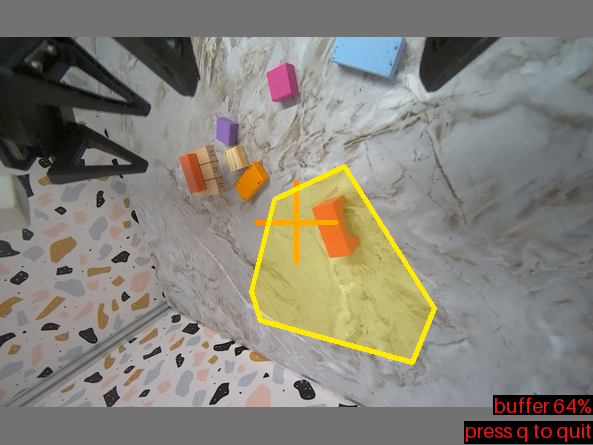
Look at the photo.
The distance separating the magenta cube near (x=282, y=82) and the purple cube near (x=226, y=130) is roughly 11.7 cm.
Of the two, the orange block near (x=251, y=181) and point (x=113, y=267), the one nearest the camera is the orange block near (x=251, y=181).
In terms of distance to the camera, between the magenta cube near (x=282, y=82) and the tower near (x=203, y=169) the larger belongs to the tower.
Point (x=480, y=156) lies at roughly 18.2 cm from the camera.
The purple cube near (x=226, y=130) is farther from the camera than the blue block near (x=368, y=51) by 13.6 cm.
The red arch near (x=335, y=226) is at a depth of 25.5 cm.
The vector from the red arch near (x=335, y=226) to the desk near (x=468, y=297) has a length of 14.8 cm.
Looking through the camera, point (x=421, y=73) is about 8.9 cm away.
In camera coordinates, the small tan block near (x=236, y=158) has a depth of 33.5 cm.
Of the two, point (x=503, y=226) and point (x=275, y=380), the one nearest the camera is point (x=503, y=226).
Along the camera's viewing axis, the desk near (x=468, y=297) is 22.5 cm out.
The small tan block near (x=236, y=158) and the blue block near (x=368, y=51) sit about 21.5 cm from each other.
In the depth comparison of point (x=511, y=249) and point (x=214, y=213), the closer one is point (x=511, y=249).
